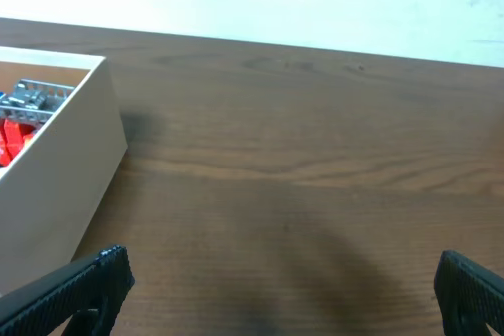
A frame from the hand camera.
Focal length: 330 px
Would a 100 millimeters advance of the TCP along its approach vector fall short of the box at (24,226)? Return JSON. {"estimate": false}
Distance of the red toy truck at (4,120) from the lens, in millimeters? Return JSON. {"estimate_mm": 251}
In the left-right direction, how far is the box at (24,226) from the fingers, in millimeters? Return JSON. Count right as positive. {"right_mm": -148}
